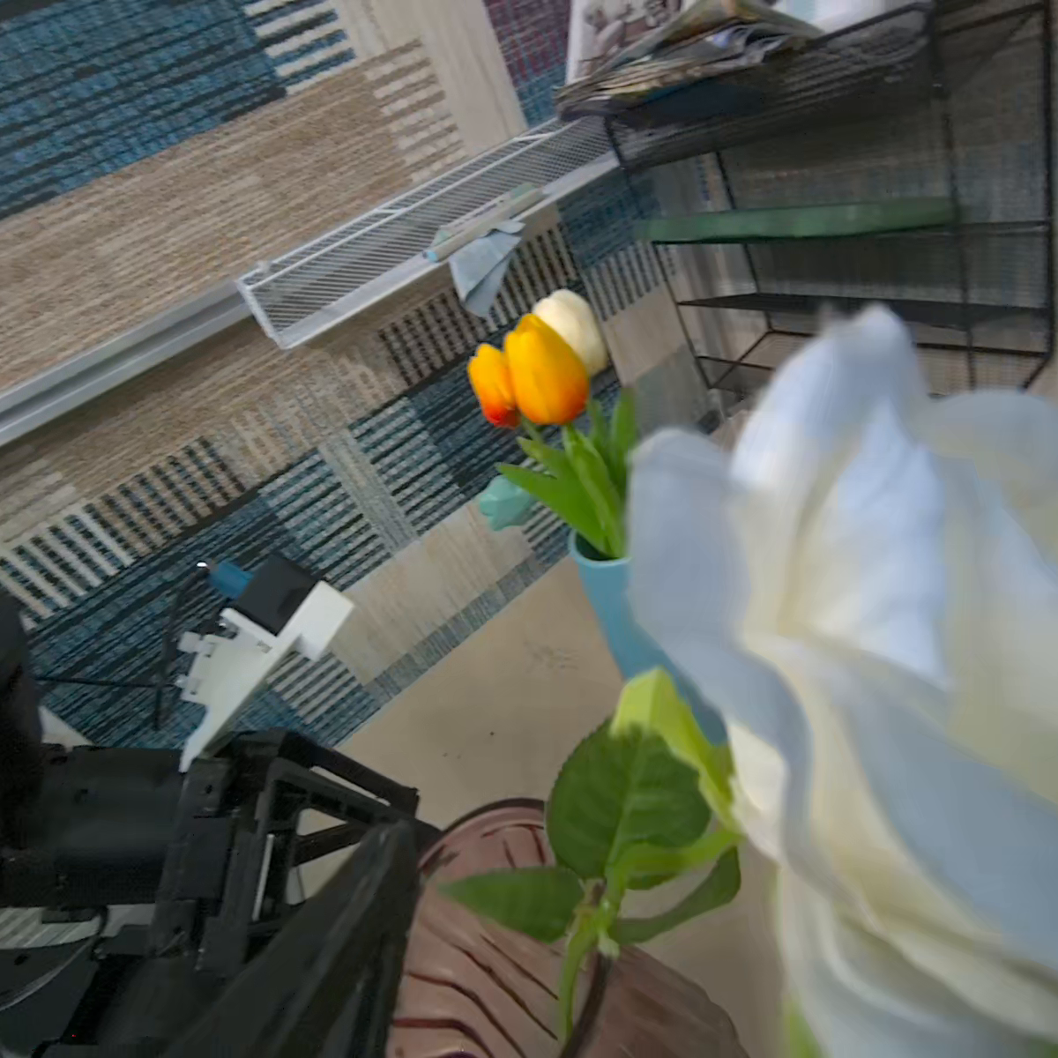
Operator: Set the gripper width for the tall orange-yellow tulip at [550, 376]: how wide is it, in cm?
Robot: I'd put it at 3.2 centimeters.
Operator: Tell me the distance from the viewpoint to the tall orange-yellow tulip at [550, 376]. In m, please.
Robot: About 0.264 meters from the camera.
